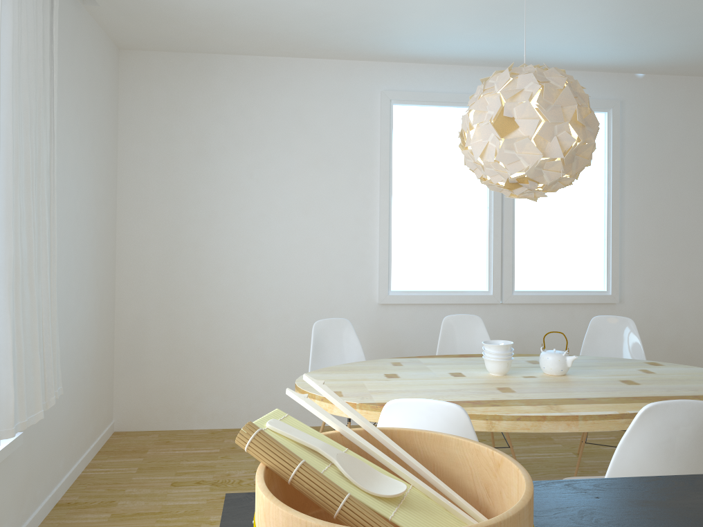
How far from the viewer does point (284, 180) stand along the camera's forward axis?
4448mm

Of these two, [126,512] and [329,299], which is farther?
[329,299]

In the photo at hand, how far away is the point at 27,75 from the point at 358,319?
2.77m

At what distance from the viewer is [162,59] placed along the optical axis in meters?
4.30

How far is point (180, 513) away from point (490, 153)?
2.33 m

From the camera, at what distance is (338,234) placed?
4517mm

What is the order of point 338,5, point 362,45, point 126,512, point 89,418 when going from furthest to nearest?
point 362,45 → point 89,418 → point 338,5 → point 126,512

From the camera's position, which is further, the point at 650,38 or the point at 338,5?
the point at 650,38

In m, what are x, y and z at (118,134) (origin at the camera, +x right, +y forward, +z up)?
(-1.65, 4.29, 0.91)

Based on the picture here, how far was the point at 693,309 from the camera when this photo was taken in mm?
4902

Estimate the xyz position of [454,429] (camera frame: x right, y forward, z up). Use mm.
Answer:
(318, 1931, -511)

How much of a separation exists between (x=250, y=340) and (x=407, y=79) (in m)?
2.25

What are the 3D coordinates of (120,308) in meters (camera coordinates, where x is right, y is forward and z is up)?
(-1.63, 4.35, -0.32)

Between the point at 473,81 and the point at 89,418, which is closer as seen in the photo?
the point at 89,418

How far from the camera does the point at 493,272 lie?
4631mm

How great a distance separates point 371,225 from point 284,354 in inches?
45.0

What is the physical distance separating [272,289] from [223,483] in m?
1.42

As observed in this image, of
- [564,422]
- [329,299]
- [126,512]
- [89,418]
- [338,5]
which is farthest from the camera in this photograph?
[329,299]

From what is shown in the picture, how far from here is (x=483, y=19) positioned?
11.7 ft

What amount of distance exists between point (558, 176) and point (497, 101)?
424mm

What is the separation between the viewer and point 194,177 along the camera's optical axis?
4366 mm

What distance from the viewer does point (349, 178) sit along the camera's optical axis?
4.51 metres

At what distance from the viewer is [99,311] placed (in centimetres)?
397
